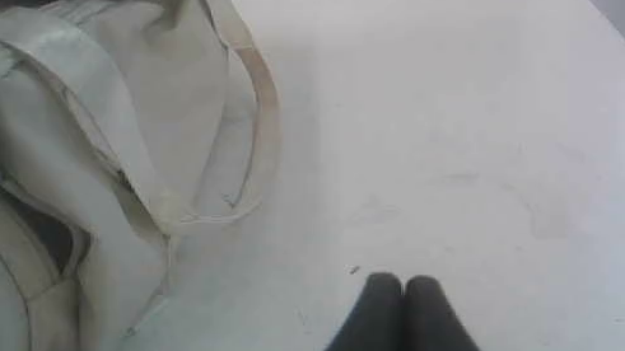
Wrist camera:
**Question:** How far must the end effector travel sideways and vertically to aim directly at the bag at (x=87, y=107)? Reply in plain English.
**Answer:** Roughly 12.5 cm to the left and 0.1 cm up.

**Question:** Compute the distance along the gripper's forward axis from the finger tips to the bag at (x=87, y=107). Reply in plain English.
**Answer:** Roughly 14.5 cm.

